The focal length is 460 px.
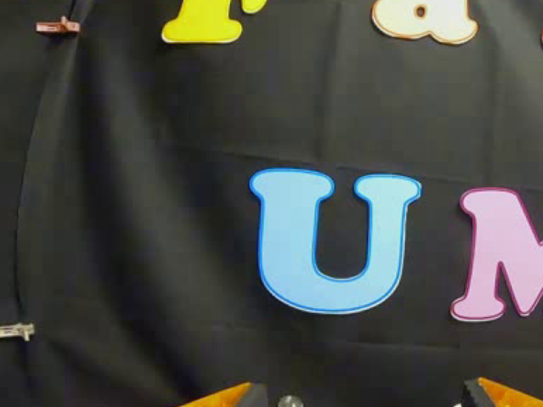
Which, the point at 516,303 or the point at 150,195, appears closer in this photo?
the point at 516,303

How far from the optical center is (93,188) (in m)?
0.92

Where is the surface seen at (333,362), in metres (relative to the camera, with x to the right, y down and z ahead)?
(0.111, 0.358, 0.835)

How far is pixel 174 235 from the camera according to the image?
2.936 feet

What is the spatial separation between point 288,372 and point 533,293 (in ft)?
1.70

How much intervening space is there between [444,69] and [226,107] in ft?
1.51

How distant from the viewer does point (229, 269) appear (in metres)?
0.88

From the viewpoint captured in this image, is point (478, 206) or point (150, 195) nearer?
point (478, 206)

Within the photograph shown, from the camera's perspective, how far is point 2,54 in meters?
0.77

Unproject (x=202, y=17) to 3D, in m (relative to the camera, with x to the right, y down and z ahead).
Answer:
(-0.170, -0.461, 0.918)

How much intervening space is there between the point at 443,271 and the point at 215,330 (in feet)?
1.54

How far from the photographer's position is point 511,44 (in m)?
0.81

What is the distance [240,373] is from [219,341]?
8.7cm

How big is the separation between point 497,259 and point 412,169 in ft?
0.87

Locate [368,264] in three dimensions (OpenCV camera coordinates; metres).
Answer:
(0.183, 0.133, 0.840)

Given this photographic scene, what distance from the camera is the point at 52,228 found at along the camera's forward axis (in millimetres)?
905

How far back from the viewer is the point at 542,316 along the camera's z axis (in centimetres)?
74.2

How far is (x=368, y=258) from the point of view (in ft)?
2.77

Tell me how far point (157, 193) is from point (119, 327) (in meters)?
0.34

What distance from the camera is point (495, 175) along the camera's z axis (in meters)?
0.81
